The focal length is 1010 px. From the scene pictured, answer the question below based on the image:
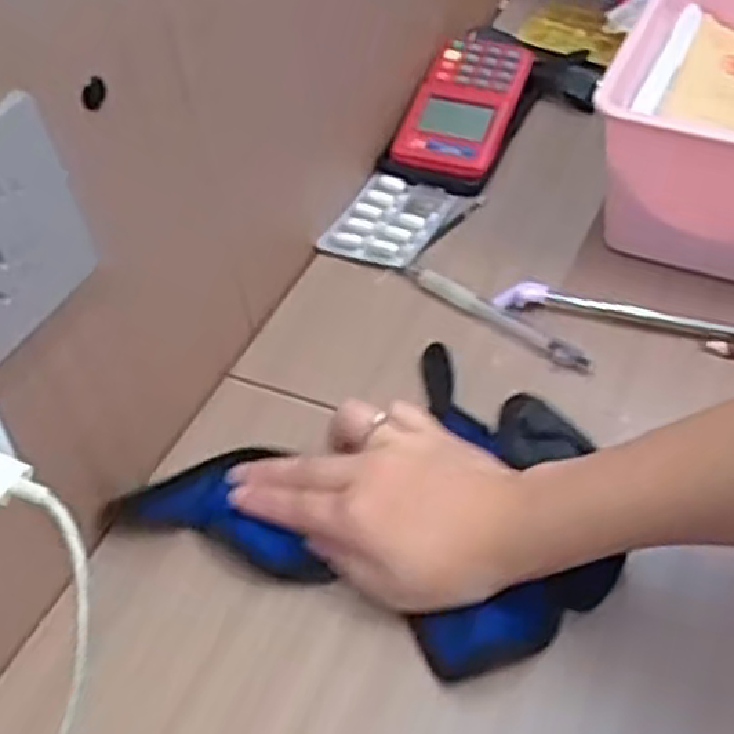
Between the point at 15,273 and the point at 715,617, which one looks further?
the point at 715,617

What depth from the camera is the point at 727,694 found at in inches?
17.60

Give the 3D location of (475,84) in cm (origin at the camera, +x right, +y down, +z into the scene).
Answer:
(8.0, -20.6, 72.8)

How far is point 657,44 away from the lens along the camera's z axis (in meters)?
0.72

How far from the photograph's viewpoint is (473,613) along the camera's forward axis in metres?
0.46

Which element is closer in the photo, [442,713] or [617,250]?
[442,713]

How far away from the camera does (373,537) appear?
471 mm

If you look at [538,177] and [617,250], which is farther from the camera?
[538,177]

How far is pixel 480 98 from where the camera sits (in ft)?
2.37

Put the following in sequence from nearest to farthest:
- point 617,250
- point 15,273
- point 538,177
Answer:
1. point 15,273
2. point 617,250
3. point 538,177

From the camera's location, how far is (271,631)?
0.48 m

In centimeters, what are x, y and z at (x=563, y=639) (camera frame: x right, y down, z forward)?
(9.1, 12.5, 46.6)

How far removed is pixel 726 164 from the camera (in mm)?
530

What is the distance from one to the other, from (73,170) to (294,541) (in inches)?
7.83

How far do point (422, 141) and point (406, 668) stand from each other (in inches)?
14.95

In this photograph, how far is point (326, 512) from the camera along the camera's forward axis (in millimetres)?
489

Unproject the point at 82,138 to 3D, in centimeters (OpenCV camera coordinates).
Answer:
(-11.7, -9.6, 44.1)

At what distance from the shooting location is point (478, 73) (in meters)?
0.73

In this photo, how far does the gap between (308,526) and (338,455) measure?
37 millimetres

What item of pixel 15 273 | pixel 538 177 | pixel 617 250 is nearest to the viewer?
pixel 15 273

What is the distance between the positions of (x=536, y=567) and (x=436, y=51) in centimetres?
44.6

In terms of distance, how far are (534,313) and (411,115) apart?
0.668 feet
